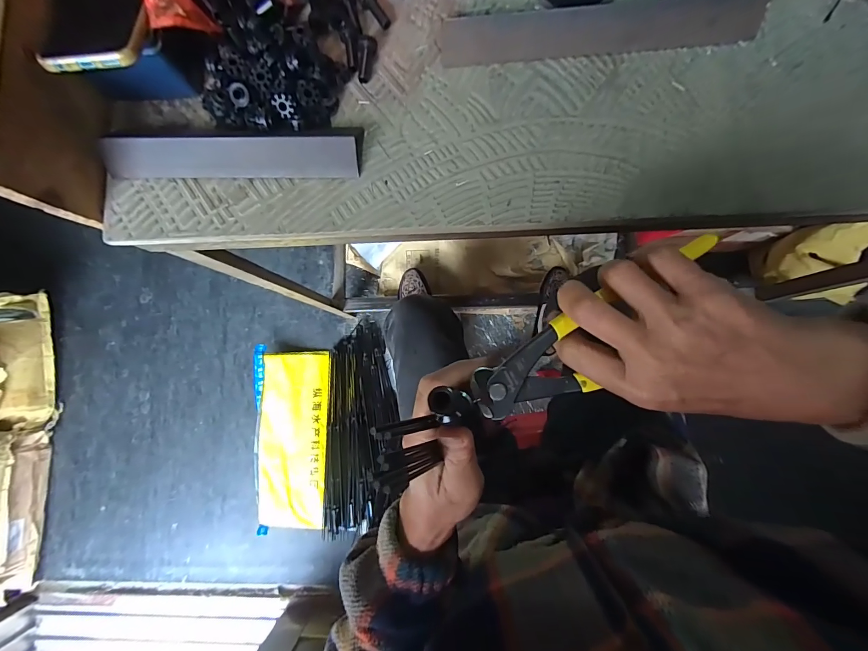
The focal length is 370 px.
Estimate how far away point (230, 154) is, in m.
0.336
